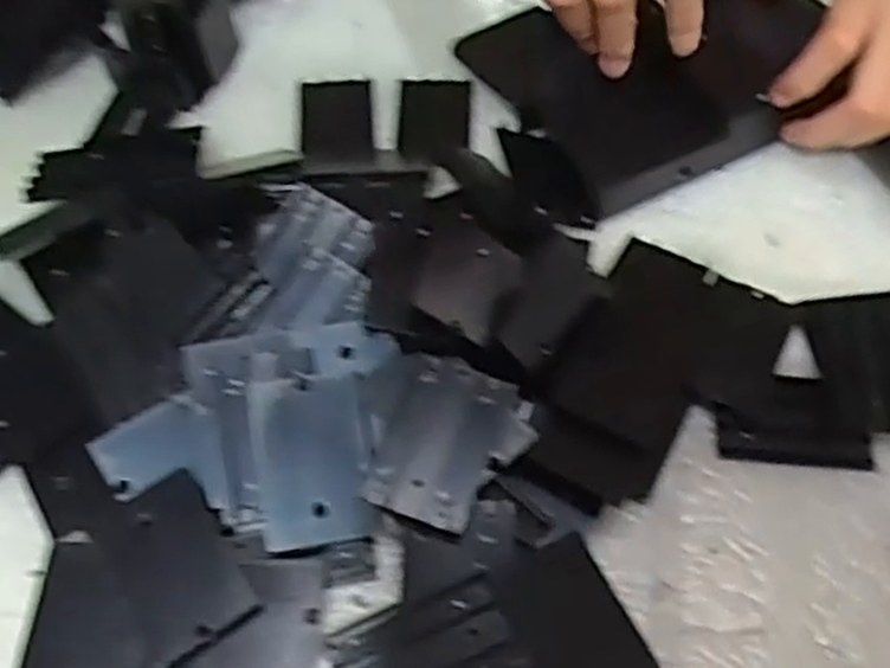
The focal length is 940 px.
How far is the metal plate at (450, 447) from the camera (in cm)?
31.0
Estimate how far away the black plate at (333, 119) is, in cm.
42.9
